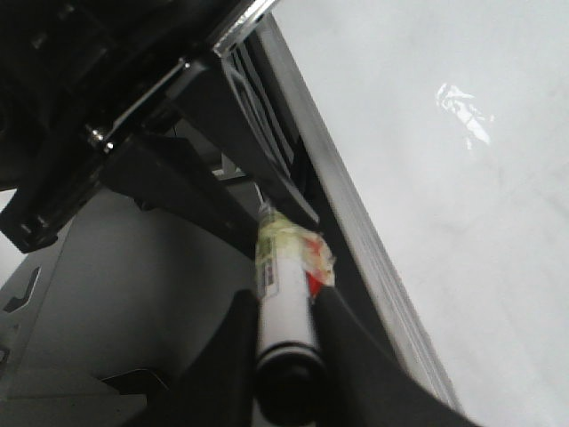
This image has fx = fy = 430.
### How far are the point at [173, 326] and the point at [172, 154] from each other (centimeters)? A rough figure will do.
It's about 106 cm.

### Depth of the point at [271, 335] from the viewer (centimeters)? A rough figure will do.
9 cm.

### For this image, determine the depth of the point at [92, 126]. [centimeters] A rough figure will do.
Roughly 16 cm.

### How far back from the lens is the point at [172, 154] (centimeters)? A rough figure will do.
Roughly 15 cm from the viewpoint.

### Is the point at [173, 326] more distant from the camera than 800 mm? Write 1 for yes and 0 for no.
1

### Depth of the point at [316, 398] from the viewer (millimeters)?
About 83 mm.

